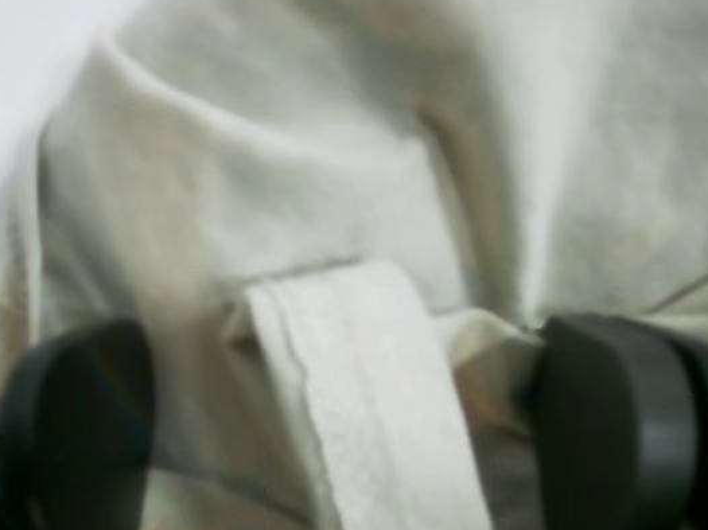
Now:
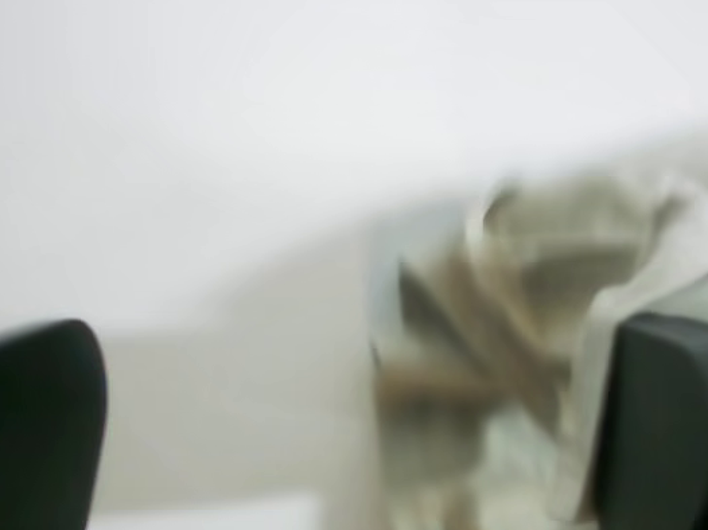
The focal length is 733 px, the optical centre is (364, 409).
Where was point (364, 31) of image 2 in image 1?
out of view
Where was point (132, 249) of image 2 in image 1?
out of view
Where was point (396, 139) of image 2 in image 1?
out of view
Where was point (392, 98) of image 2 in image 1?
out of view
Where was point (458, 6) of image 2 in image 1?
out of view
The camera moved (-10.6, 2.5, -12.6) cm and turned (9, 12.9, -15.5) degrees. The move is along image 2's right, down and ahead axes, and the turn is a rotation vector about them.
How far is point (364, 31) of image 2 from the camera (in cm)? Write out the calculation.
Match in image 1: out of view, so can't triangulate
Estimated depth ≈ 25.5 cm
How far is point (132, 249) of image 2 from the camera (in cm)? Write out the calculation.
Match in image 1: out of view, so can't triangulate
Estimated depth ≈ 25.6 cm
